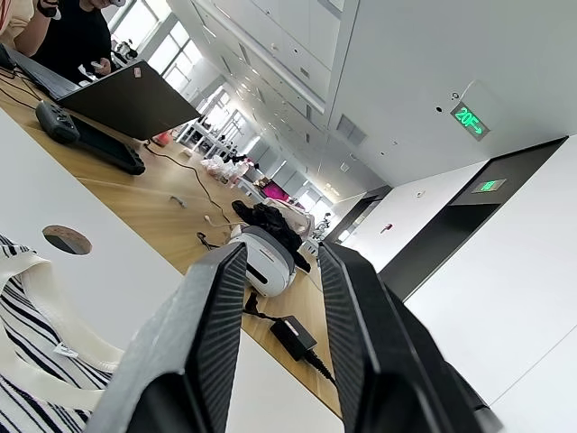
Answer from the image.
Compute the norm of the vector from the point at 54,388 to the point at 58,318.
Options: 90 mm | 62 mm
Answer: 62 mm
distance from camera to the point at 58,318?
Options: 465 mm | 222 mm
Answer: 222 mm
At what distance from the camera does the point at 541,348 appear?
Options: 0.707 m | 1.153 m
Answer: 1.153 m
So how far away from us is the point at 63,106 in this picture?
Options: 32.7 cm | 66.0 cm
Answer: 66.0 cm
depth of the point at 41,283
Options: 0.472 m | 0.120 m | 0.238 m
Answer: 0.238 m
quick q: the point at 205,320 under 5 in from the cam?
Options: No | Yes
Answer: Yes
